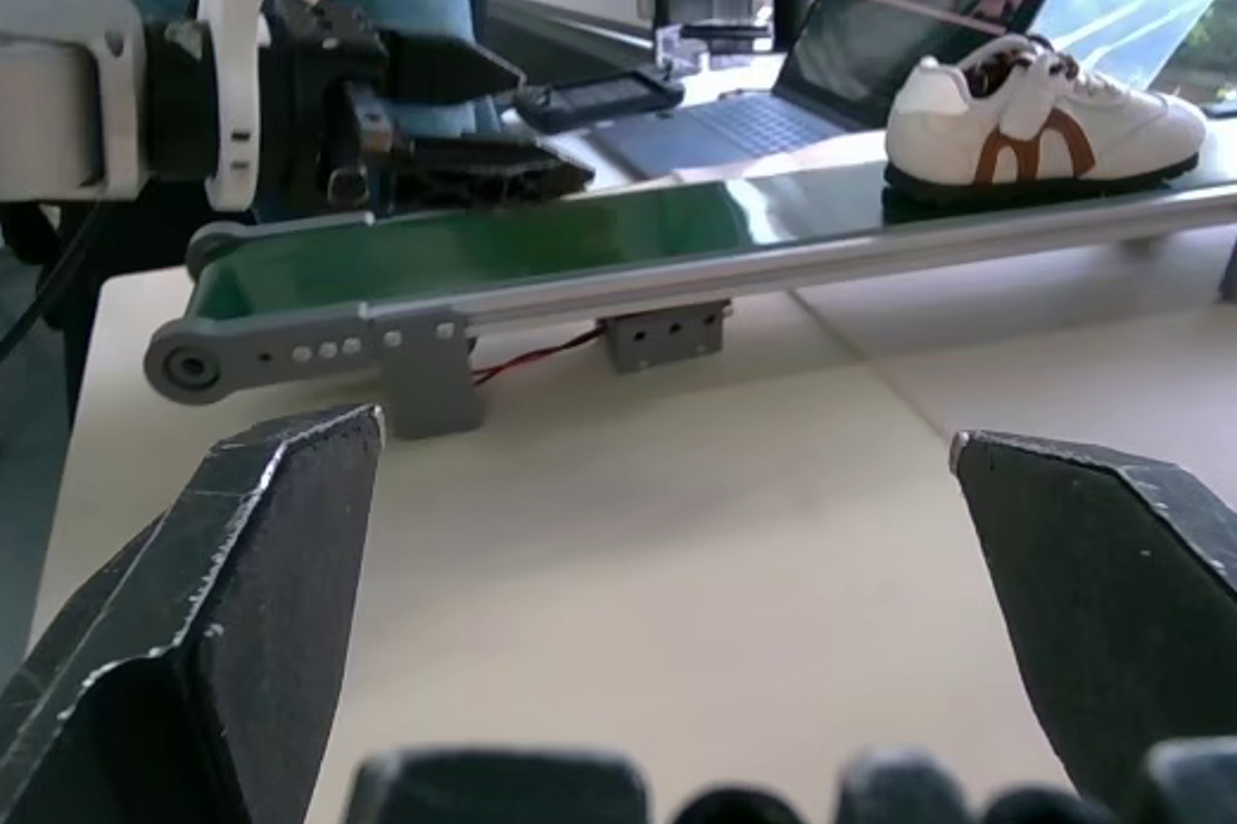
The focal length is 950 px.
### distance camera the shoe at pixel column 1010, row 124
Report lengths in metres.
It's roughly 0.391 m from the lens.

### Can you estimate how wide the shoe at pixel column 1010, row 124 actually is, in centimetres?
6.4 cm, roughly.

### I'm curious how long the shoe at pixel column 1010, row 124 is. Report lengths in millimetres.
About 140 mm.

